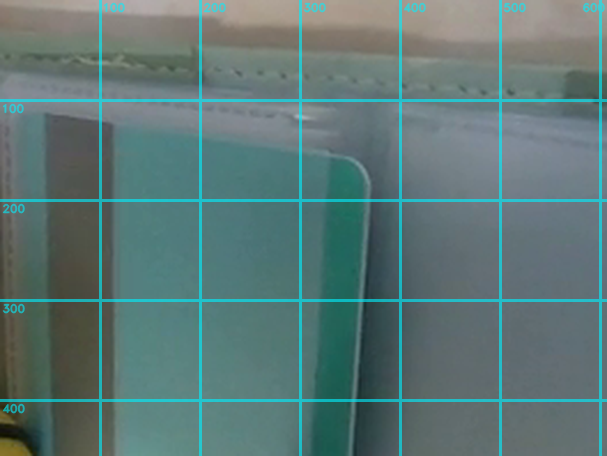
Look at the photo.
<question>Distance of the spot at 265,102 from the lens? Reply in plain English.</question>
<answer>That's 107mm.</answer>
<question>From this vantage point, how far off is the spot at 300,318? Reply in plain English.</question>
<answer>Around 106mm.</answer>
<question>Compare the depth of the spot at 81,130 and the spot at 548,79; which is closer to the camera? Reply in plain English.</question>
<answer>The spot at 548,79 is closer to the camera.</answer>
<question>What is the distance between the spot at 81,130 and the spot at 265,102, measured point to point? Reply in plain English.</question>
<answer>I get 26mm.</answer>
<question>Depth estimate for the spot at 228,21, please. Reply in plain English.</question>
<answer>113mm.</answer>
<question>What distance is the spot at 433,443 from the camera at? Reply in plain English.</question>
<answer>About 104mm from the camera.</answer>
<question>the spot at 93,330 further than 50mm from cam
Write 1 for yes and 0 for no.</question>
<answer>1</answer>
